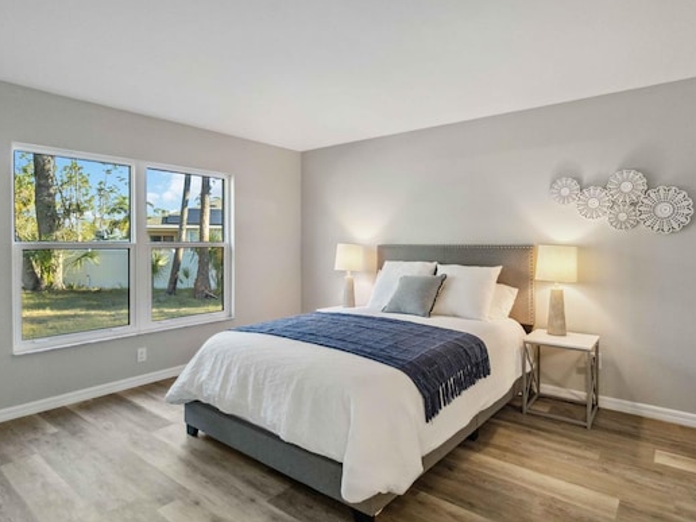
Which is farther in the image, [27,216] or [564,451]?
[27,216]

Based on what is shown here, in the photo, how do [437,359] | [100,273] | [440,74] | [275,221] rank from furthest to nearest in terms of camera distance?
[275,221]
[100,273]
[440,74]
[437,359]

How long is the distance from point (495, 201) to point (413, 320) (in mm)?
1436

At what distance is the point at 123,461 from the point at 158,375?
1586mm

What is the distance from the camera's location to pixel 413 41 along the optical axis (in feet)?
8.01

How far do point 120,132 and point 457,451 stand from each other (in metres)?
3.81

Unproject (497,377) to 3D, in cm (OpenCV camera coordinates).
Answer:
(105, 81, 285)

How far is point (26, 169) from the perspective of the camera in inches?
134

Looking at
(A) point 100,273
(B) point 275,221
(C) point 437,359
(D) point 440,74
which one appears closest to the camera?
(C) point 437,359

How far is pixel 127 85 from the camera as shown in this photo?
3.22 meters

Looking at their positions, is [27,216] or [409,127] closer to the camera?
[27,216]

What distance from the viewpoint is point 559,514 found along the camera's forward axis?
6.58 ft

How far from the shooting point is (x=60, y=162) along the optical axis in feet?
11.7

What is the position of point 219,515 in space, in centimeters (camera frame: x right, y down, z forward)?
(-62, 124, 208)

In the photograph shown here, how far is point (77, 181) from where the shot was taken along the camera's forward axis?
3678 mm

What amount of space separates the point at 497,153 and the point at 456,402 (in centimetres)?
241

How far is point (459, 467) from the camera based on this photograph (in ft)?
8.05

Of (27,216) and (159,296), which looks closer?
(27,216)

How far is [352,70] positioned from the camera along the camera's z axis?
2.87 metres

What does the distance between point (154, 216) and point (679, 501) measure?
4468 mm

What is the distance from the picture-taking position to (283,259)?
5.29m

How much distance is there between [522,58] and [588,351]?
205 centimetres

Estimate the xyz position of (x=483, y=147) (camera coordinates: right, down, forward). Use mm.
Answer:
(1297, -1081, 3846)
